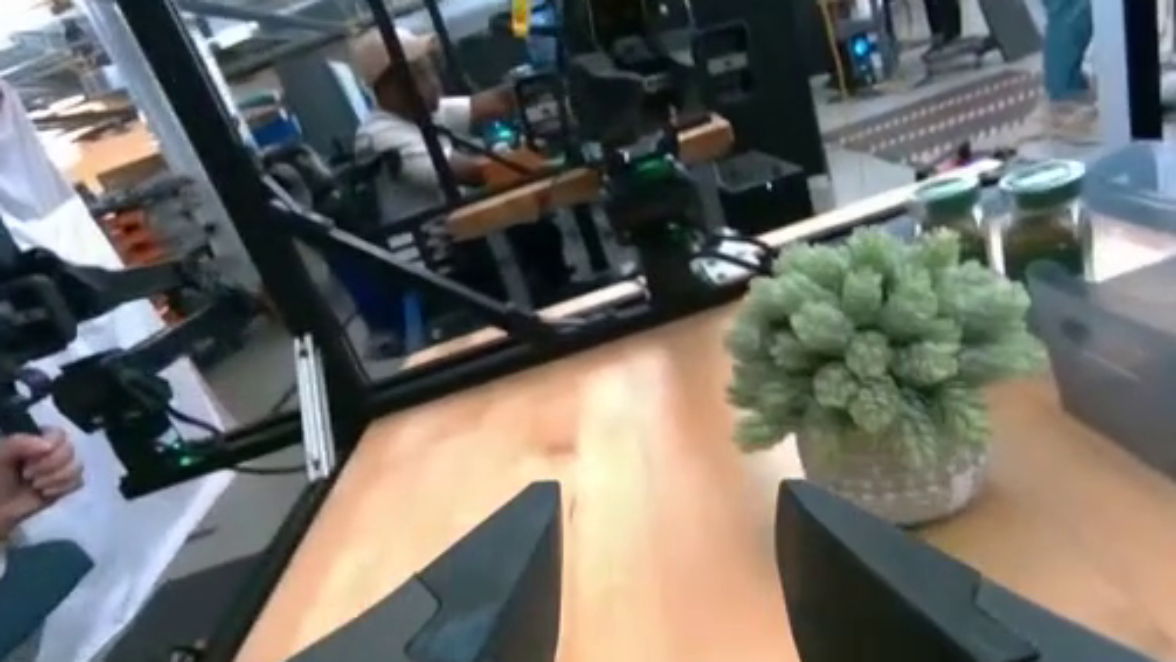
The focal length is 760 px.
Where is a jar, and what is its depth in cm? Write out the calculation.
Pixel: (1046, 232)
Edge pixels: (1006, 222), (1090, 222)
Span in the image = 1090 − 1006 = 84 px
Actual span ≈ 4.8 cm
Distance = focal length × actual span / span in the image = 760 × 4.8 / 84 = 43.4 cm
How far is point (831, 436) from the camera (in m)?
0.348
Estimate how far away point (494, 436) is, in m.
0.676
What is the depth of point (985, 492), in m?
0.390
